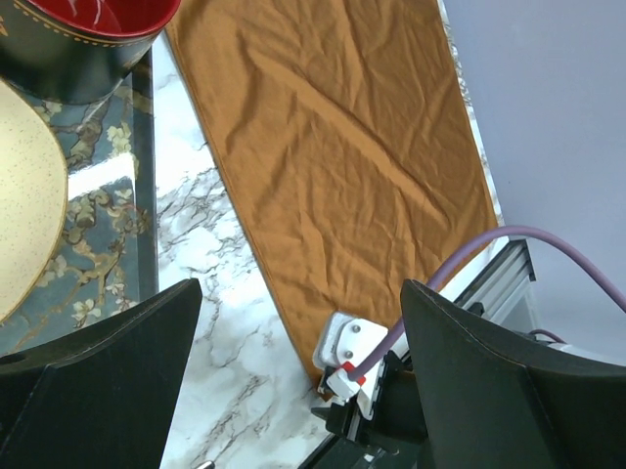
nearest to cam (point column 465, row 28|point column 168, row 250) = point column 168, row 250
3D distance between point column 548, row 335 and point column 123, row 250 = 83.5cm
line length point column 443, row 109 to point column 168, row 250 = 49.2cm
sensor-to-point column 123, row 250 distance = 30.6cm
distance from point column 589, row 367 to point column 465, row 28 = 74.9cm
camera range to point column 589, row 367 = 6.5cm
